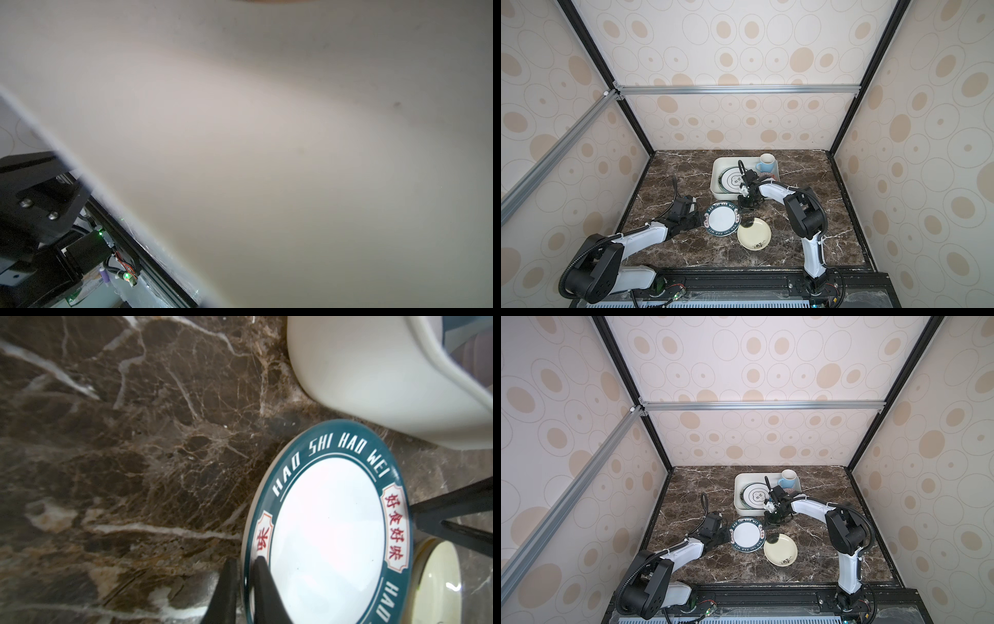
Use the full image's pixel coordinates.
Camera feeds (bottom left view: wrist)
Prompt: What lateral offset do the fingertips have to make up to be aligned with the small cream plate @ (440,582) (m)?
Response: 0.259 meters to the right

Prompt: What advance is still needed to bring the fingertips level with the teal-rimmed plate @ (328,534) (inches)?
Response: 1.5 inches

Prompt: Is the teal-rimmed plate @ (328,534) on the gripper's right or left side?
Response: right

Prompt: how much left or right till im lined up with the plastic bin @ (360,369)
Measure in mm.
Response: 67 millimeters to the right

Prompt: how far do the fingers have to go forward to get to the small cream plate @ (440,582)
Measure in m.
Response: 0.077 meters

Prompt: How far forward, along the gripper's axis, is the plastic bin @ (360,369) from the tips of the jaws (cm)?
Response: 4.9 centimeters

